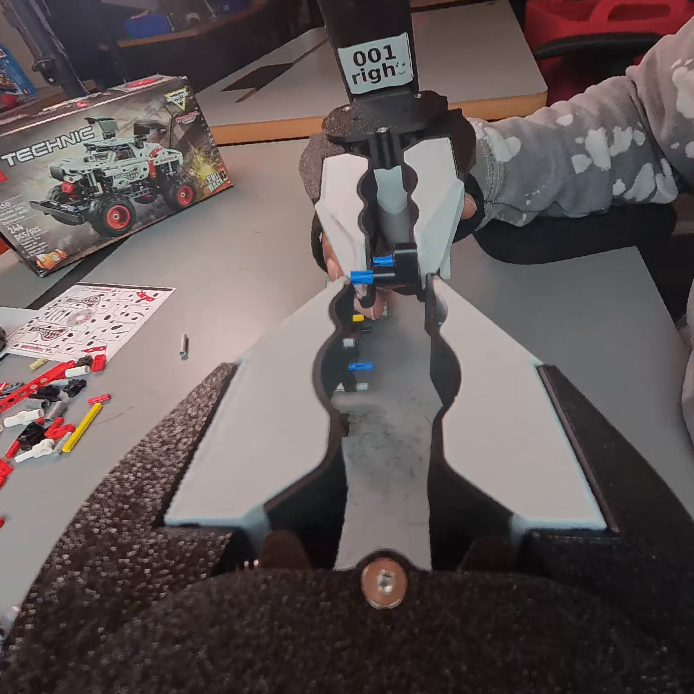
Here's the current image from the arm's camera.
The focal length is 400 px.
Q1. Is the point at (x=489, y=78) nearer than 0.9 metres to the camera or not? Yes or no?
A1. Yes

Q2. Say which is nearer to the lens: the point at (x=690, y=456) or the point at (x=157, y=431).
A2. Looks like the point at (x=157, y=431).

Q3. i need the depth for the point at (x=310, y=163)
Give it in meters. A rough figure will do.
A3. The point at (x=310, y=163) sits about 0.22 metres away.

